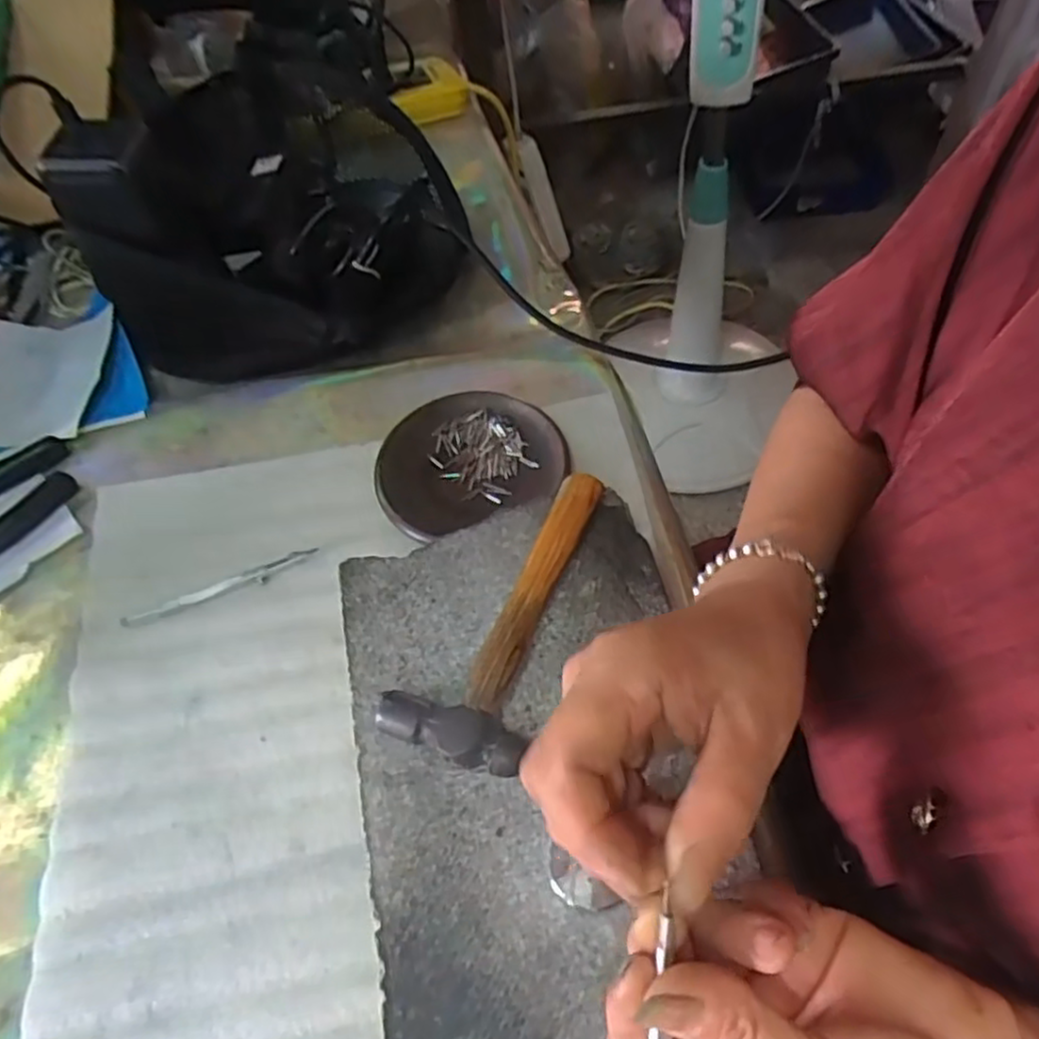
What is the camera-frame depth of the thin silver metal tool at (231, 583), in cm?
39.6
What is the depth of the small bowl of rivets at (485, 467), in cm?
43.5
